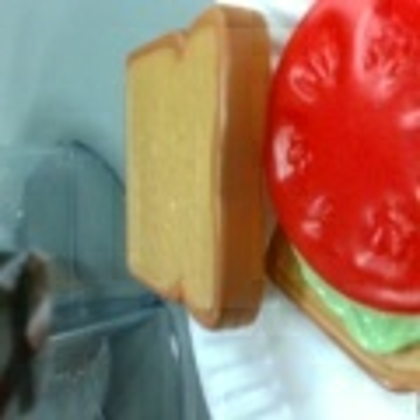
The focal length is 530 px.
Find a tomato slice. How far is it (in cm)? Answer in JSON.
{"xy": [341, 162], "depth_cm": 11.2}
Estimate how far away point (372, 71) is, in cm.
10.4
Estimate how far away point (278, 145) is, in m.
0.12
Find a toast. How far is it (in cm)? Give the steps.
Position in the image: (197, 96)
Endpoints: (197, 19), (197, 316)
Size in pixels = 316 − 19 = 297 px
Physical size ≈ 7.6 cm
Distance from the camera = focal length × physical size / size in pixels = 530 × 7.6 / 297 = 13.6 cm
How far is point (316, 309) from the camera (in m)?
0.14
